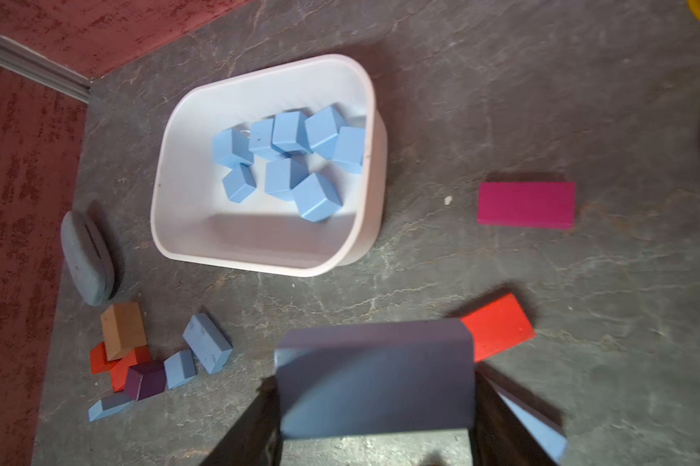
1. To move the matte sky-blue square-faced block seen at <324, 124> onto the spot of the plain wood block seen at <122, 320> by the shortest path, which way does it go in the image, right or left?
left
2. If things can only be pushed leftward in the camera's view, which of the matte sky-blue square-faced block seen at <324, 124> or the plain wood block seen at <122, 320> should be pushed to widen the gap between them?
the plain wood block
